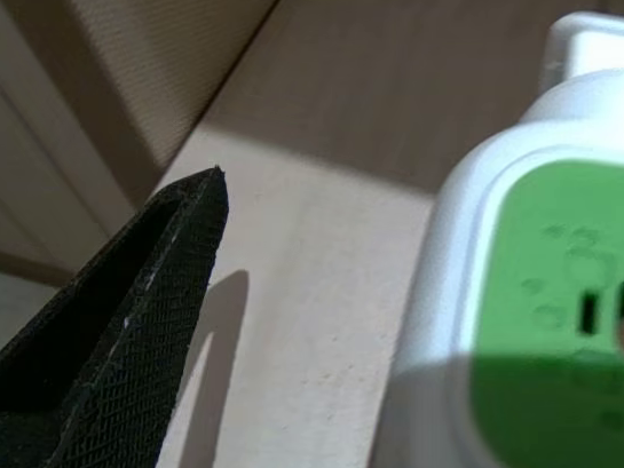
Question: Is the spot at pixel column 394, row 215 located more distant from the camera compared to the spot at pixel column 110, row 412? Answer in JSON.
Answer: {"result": true}

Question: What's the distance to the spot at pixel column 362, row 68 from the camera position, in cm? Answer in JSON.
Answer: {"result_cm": 19}

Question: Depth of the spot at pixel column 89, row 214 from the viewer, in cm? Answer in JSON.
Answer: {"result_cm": 81}

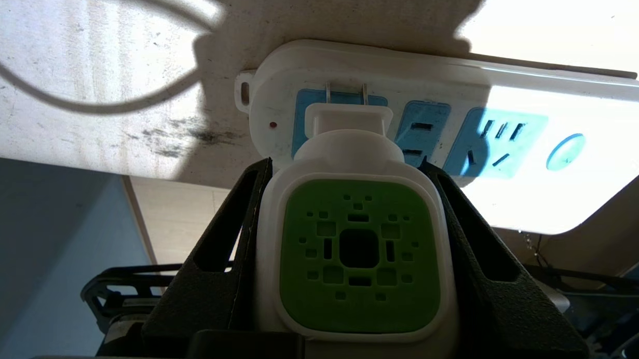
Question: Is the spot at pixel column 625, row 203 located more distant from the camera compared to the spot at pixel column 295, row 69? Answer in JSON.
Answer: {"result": true}

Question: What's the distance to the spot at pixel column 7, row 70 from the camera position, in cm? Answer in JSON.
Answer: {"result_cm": 16}

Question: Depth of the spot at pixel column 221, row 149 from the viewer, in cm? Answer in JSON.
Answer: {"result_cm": 19}

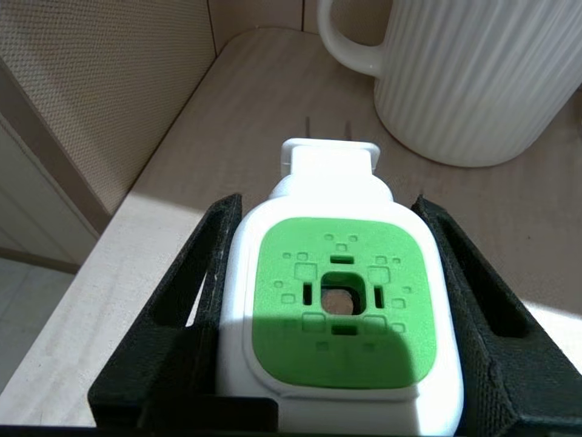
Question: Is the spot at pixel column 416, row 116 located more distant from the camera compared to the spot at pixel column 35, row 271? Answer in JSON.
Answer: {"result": false}

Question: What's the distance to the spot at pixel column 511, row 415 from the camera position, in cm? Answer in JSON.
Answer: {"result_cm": 7}

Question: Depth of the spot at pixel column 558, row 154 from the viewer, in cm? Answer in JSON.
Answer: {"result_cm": 21}

